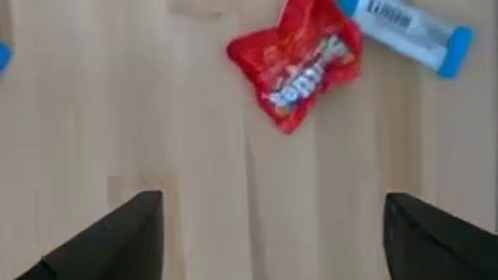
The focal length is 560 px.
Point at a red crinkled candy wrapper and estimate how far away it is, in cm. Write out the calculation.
Pixel: (298, 57)
Edge pixels: (255, 92), (344, 15)
Apparent size = sqrt((344 - 255)^2 + (92 - 15)^2) = 118 px
Physical size ≈ 7.1 cm
Depth = focal length * physical size / apparent size = 560 * 7.1 / 118 = 33.7 cm
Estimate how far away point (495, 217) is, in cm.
40.4
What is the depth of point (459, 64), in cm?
36.6
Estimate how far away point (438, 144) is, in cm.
38.4
